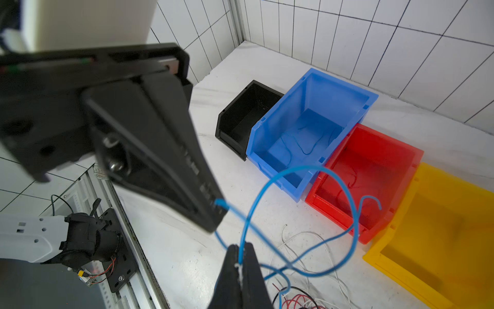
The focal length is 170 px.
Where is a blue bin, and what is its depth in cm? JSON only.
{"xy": [297, 135], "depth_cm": 46.1}
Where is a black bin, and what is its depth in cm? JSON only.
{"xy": [258, 98], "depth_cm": 52.0}
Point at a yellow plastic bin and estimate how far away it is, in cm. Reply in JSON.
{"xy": [433, 250], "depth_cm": 30.1}
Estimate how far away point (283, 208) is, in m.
0.392
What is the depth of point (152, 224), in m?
0.452
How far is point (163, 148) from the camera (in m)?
0.075
